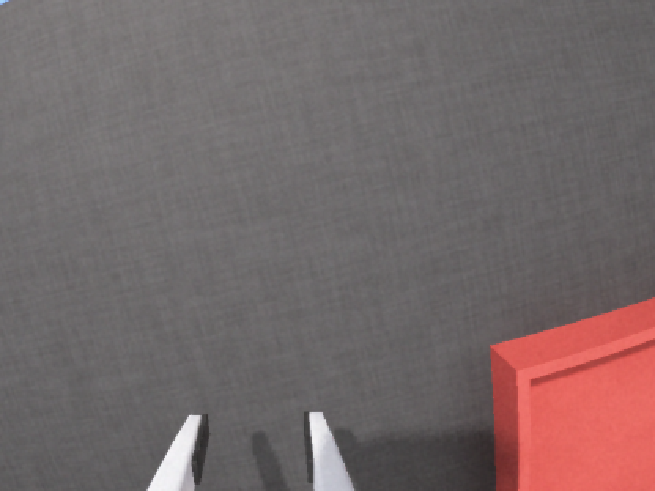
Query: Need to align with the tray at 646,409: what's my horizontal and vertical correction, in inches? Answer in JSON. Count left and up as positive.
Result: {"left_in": -8.1, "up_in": -1.6}
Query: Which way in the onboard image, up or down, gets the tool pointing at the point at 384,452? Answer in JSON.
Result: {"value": "down"}
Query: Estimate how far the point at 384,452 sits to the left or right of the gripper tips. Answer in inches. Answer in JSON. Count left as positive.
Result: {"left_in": -2.3}
